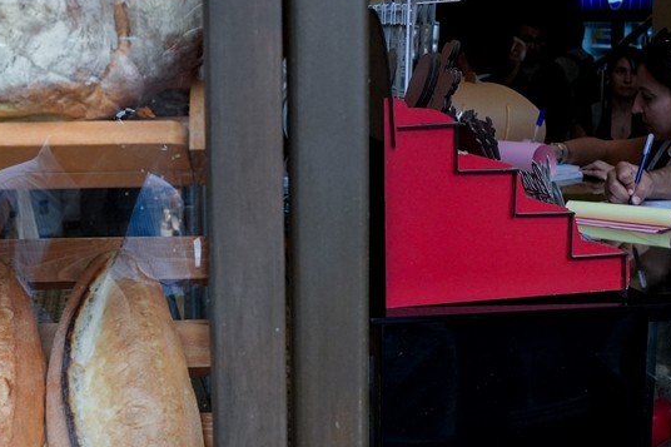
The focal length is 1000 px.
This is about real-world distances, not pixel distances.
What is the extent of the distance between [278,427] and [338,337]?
9 cm

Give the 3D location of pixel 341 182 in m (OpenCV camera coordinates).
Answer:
(0.00, -0.03, 0.80)

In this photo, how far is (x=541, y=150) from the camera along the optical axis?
180 centimetres

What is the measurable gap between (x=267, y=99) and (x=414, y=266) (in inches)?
23.6

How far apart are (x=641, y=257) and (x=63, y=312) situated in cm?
103

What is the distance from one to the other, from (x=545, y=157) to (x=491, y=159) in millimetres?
474

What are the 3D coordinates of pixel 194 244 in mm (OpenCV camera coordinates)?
(-125, 19, 877)

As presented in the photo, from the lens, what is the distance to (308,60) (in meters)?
0.78

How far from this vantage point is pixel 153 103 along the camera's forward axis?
873 millimetres

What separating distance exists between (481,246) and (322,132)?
61cm

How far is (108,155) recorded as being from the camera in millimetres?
881

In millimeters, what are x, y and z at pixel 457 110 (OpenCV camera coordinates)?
(213, -197, 1762)

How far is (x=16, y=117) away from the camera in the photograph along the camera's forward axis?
87 cm

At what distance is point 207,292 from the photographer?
84 cm

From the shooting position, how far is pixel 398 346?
1.34m

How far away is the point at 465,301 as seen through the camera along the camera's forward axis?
137 centimetres

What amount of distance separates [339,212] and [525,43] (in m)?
6.17

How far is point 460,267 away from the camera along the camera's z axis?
136 centimetres
